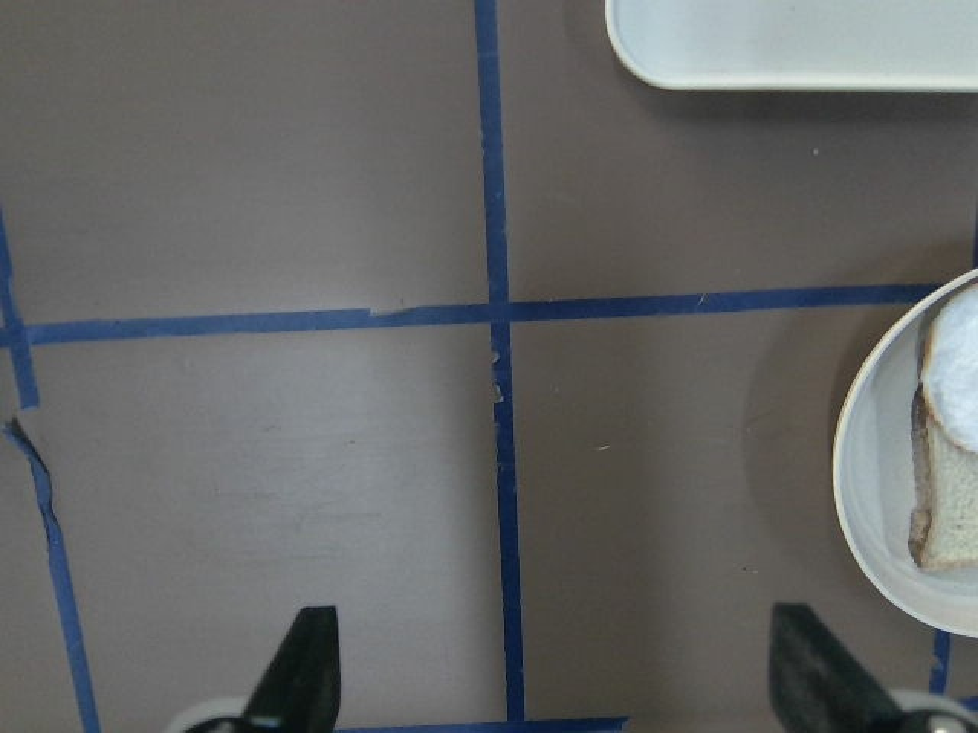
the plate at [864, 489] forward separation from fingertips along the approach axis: 206 millimeters
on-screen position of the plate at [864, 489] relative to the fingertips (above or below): above
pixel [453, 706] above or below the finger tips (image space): below
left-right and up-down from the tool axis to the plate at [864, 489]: 178 millimeters right, then 28 millimeters down
